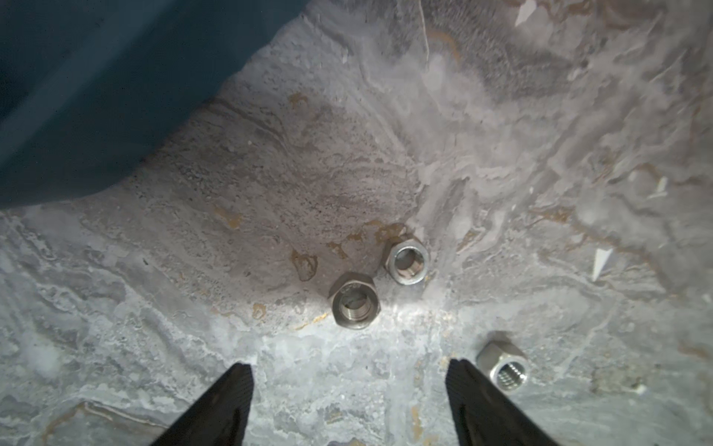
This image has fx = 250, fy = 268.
Query: Say which is nearer to the lens: the spot at pixel (361, 18) or the spot at pixel (503, 234).
Result: the spot at pixel (361, 18)
Query: i need the depth for the spot at pixel (396, 372)
Result: 14.3 cm
Query: What is the depth value of the spot at pixel (308, 47)?
Result: 11.0 cm
Query: How much distance separates the camera from the spot at pixel (495, 189)?
Result: 12.9 cm
